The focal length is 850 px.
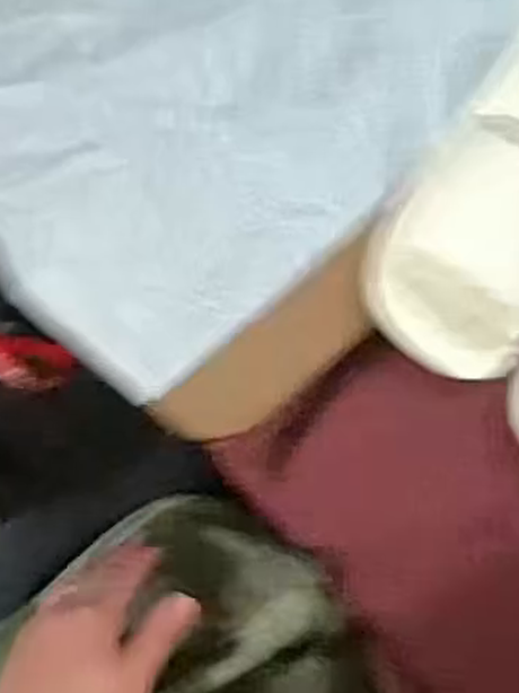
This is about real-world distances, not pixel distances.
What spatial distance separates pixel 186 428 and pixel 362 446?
104 millimetres

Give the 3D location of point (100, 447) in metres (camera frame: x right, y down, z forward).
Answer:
(-0.136, 0.085, 0.727)

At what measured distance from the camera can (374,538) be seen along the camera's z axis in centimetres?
51.5

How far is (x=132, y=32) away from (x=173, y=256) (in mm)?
142

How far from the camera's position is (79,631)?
1.551 ft

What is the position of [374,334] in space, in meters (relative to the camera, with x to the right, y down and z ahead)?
(0.067, -0.008, 0.507)

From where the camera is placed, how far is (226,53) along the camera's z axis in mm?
513

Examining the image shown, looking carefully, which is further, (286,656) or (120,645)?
(286,656)

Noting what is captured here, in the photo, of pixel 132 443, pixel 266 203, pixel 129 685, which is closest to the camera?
pixel 129 685

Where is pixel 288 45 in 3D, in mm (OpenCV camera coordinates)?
(18, -187, 517)

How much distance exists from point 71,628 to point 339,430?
0.187 m

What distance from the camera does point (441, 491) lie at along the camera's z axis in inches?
20.51

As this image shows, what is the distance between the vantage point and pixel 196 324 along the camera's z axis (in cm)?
50.5

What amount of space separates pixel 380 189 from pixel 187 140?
0.120 metres

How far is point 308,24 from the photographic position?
0.518 meters

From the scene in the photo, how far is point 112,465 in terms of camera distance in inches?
28.63

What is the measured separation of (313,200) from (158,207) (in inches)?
3.68

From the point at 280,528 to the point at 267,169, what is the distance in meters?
0.214

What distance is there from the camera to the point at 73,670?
45.7 centimetres

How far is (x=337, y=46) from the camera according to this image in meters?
0.519

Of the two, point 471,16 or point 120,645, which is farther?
point 471,16

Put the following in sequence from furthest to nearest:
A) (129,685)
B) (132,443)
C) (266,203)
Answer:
(132,443) > (266,203) > (129,685)
